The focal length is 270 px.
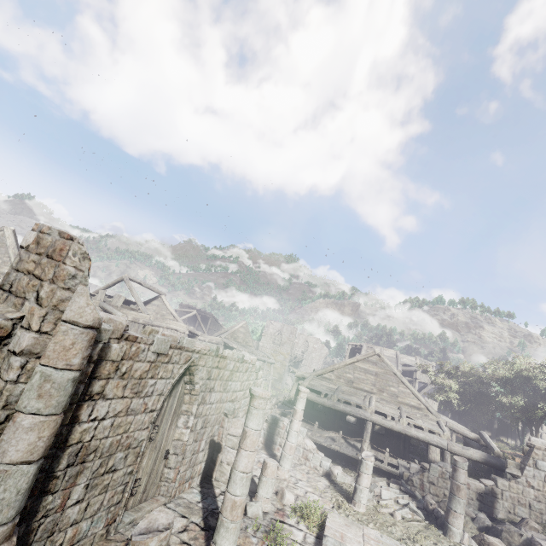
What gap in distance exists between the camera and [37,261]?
4.43m

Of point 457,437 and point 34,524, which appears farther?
point 457,437

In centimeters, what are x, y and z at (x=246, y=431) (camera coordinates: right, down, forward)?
(-72, 421, 727)

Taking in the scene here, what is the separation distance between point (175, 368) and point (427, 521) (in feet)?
40.8

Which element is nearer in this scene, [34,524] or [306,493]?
[34,524]

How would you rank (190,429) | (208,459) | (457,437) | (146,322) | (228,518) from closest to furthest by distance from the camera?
(228,518) → (190,429) → (208,459) → (146,322) → (457,437)

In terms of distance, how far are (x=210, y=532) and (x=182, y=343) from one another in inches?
205

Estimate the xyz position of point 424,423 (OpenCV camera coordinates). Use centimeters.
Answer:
(915, 910, 1650)

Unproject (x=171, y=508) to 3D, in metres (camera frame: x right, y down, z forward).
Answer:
(-3.02, 6.99, 8.09)

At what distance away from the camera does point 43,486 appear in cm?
487

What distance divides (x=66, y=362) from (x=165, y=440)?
18.2 feet

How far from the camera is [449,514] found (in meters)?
10.7

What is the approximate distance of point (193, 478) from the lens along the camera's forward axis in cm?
967

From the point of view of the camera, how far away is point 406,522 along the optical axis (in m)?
11.1

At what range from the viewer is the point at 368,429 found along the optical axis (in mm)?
16406

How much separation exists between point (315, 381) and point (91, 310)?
18.4 metres

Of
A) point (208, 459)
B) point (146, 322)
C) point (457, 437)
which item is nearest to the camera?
point (208, 459)

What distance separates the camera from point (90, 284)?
254 feet

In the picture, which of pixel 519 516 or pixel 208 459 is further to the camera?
pixel 519 516

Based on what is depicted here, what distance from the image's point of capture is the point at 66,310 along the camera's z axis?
4.32m

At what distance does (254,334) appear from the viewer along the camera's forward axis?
2368 inches

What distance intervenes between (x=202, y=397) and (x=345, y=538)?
20.9 ft

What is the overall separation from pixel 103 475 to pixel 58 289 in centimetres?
468
